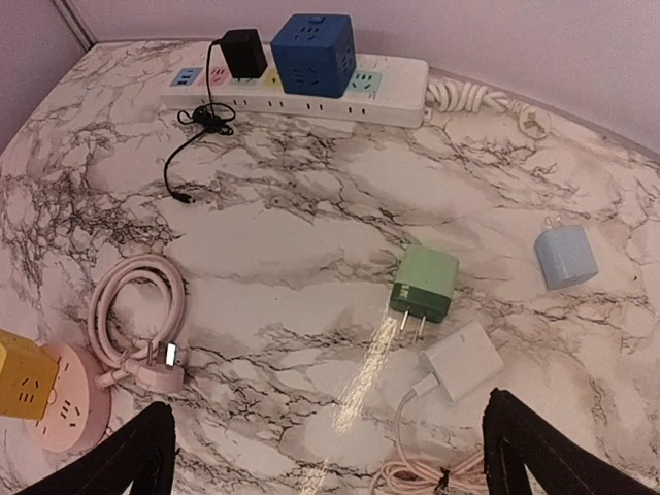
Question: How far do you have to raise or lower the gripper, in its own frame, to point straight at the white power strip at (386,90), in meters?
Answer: Move the gripper 0.08 meters up.

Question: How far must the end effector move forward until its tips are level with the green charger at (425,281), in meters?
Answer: Approximately 0.14 meters.

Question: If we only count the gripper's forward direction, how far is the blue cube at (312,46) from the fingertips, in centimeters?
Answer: Estimated 25 centimeters.

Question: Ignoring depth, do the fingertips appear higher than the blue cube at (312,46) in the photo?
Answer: No.

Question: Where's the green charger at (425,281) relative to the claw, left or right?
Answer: I'd say right.

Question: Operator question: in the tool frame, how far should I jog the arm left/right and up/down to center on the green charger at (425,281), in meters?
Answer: You'd move 0.07 meters to the right and 0.04 meters down.

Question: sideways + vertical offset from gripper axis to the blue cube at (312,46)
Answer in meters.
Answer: To line the gripper up with the blue cube at (312,46) in its own frame, it should move 0.01 meters to the left and 0.12 meters up.

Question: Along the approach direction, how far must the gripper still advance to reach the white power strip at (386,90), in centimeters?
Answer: 28 centimeters in the pointing direction.

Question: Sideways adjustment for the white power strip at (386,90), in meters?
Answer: From here, 0.06 meters to the right.

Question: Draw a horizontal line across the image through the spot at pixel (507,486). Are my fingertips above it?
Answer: Yes.

